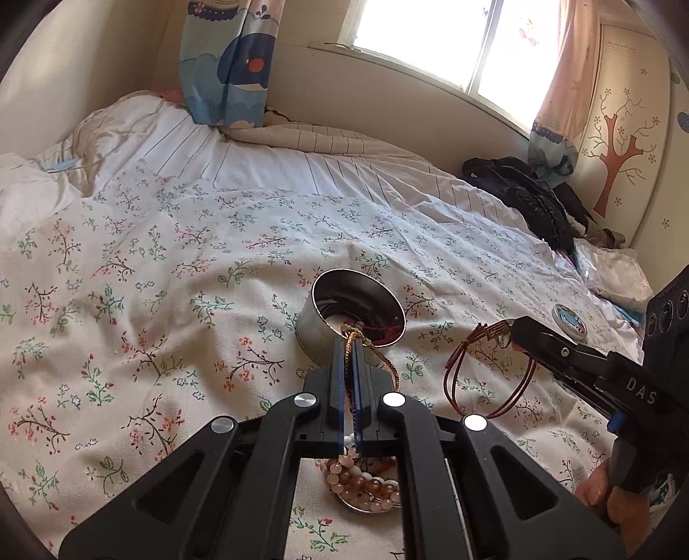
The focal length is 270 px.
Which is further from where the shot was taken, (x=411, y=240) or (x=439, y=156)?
(x=439, y=156)

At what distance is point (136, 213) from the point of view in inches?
13.63

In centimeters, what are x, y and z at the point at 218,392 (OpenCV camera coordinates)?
(-9.9, 8.9, 18.2)

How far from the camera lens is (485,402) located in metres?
0.23

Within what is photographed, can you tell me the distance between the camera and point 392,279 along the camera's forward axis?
0.34 meters

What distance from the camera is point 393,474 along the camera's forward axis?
163 mm

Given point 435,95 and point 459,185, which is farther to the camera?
point 435,95

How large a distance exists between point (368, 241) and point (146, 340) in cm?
34.4

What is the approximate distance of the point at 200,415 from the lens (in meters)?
0.15

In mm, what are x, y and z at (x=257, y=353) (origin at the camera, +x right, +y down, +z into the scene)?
(-71, 61, 208)

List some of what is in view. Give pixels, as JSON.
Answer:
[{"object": "dark red cord bracelet", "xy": [457, 371]}, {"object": "gold cord bracelet", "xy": [379, 356]}]

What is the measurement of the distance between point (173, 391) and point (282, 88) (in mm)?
1072

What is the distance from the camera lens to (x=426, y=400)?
0.752 feet

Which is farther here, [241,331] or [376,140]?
[376,140]

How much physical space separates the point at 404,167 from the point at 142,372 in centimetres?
85.3

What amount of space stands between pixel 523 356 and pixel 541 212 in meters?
0.79

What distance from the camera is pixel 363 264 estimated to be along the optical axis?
0.35 m

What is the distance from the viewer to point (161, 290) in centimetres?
24.5
